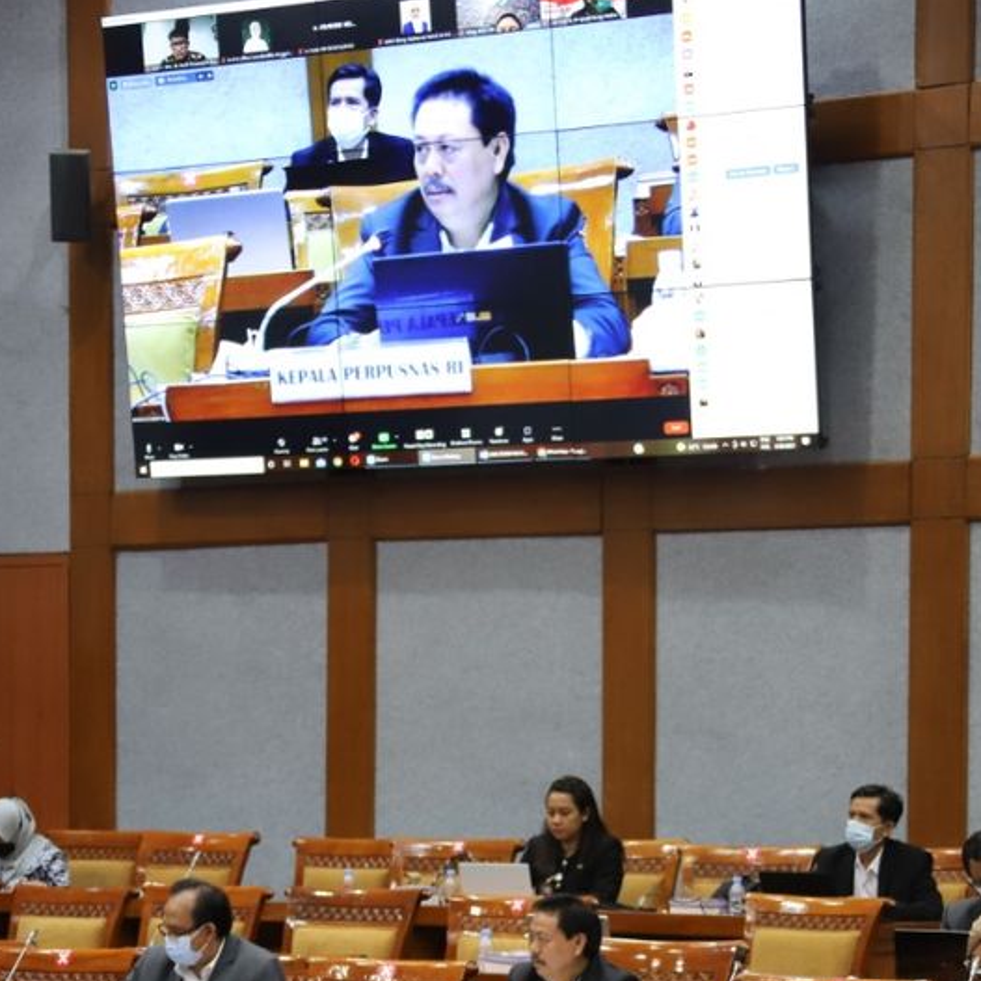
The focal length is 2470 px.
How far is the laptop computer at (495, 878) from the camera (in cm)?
960.9
